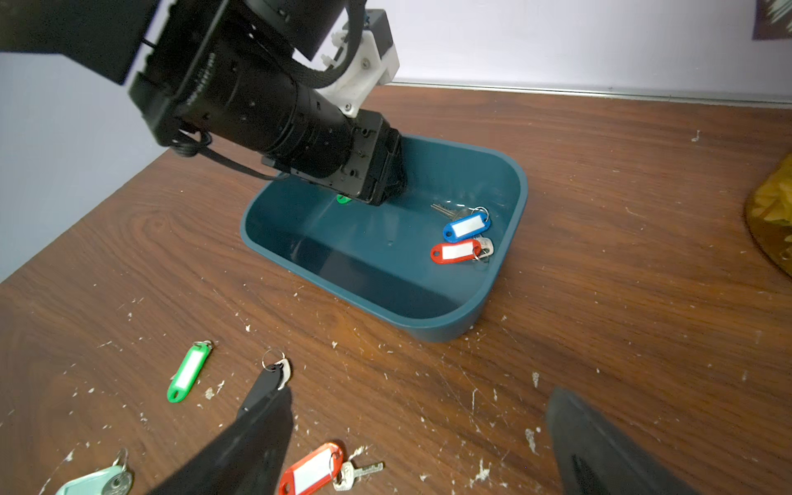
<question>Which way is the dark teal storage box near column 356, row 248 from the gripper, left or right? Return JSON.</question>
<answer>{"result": "left"}</answer>
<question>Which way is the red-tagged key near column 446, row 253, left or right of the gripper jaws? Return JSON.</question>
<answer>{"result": "right"}</answer>
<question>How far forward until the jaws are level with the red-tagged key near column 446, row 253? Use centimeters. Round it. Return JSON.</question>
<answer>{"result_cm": 18}</answer>
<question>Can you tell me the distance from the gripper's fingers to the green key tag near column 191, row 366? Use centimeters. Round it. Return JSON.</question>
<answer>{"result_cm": 28}</answer>
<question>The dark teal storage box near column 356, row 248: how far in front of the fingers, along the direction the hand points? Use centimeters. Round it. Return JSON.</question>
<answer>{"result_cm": 21}</answer>
